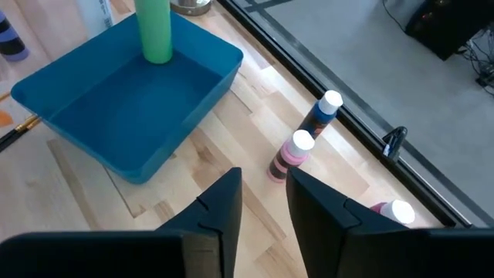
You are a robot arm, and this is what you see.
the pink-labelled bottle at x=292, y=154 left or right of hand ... Right
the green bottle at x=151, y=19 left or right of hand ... Left
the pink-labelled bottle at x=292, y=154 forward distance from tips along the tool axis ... 18.1 cm
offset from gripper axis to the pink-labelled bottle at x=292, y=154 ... 4.5 cm right / 7.1 cm down
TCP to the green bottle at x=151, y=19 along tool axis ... 30.6 cm
